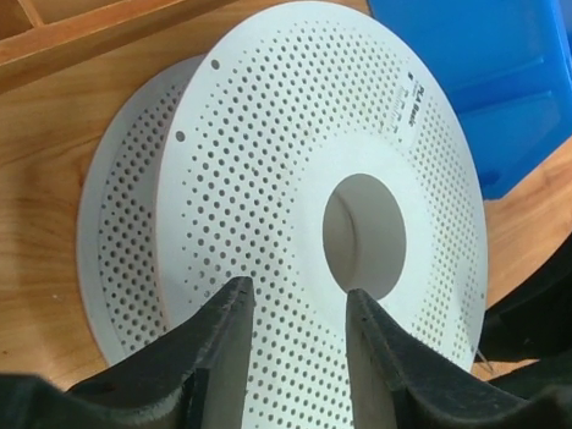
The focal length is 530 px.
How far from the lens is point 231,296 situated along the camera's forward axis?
129 millimetres

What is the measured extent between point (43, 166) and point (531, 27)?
0.249m

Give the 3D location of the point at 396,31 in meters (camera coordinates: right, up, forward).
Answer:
(0.072, 0.118, 0.342)

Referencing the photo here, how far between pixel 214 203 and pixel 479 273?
17.0 cm

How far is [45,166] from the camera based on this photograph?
8.05 inches

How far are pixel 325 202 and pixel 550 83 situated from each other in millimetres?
160

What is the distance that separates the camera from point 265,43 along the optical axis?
0.197 meters

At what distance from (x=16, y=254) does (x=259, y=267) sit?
90 mm

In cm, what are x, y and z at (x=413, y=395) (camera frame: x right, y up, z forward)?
(1.8, -2.5, 7.2)

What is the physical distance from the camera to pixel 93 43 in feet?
0.631

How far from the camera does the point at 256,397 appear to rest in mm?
176

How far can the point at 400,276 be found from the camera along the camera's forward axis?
236 millimetres

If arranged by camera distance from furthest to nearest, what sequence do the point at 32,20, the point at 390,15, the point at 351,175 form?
the point at 390,15 → the point at 351,175 → the point at 32,20

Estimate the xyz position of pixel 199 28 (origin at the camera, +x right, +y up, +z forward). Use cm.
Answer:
(-4.1, 9.0, 25.9)

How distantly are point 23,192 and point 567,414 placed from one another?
0.203 metres

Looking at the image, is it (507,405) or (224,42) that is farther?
(224,42)

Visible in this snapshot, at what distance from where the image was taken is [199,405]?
0.219 ft

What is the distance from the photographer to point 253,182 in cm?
18.6

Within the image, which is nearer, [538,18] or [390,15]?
[538,18]

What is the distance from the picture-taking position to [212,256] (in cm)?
17.2

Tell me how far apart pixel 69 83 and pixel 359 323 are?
0.535 feet

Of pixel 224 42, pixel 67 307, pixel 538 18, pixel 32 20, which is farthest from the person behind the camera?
pixel 538 18
